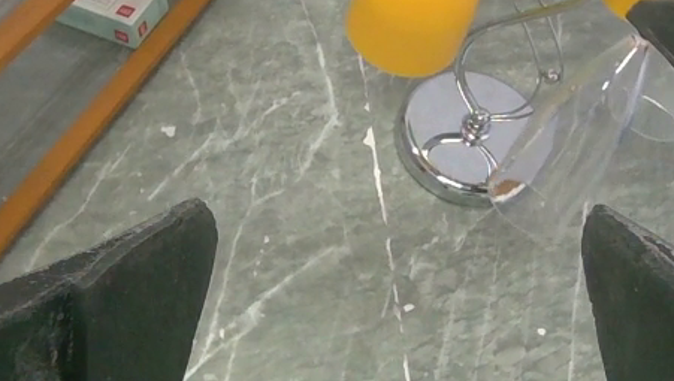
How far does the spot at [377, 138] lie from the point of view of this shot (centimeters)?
approx. 60.3cm
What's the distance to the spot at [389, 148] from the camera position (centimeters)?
approx. 59.9cm
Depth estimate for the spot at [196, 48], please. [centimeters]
approx. 63.5cm
